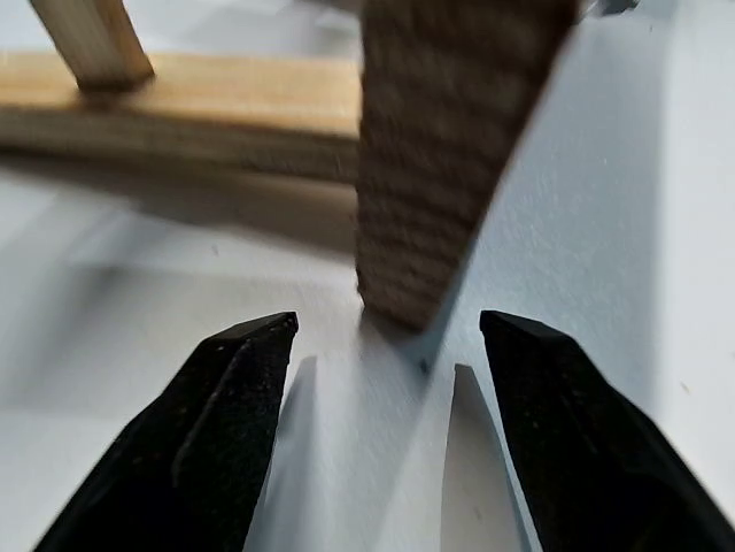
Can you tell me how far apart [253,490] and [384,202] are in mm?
66

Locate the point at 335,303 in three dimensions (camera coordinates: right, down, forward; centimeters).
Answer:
(-1.5, 0.1, 11.8)

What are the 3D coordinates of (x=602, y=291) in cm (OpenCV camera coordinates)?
(7.7, -0.3, 12.0)

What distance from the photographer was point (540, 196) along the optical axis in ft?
0.470

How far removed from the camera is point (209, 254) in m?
0.127

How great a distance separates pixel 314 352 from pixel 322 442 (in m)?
0.027

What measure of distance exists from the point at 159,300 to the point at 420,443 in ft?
0.317

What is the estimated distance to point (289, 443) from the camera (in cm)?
9.7

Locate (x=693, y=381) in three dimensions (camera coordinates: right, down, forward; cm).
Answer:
(9.4, 2.5, 10.4)

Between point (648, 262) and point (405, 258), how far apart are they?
100 mm

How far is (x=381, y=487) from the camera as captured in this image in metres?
0.091

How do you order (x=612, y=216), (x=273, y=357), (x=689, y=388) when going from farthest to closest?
1. (x=612, y=216)
2. (x=689, y=388)
3. (x=273, y=357)

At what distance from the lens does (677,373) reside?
106 mm

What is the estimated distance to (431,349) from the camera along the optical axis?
110mm

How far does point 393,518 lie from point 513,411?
41mm

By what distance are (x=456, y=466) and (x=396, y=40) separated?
0.307 feet

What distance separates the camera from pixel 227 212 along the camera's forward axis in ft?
0.444

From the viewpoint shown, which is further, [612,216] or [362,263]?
[612,216]

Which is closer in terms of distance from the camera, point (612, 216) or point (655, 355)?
point (655, 355)

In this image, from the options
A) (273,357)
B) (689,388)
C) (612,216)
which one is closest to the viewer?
(273,357)

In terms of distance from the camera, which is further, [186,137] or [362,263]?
[186,137]

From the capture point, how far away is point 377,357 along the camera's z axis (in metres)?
0.109

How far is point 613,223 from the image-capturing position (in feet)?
0.444
